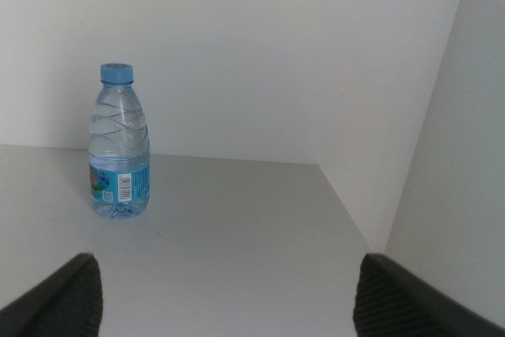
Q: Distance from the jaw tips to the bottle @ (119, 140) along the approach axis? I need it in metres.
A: Roughly 0.339 metres ahead of the tips.
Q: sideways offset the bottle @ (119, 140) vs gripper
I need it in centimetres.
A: Maybe 10.6 centimetres to the left.
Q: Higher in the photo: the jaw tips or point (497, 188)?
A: Point (497, 188) is higher in the photo.
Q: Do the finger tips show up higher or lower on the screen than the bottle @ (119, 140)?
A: The finger tips are lower in the photo.
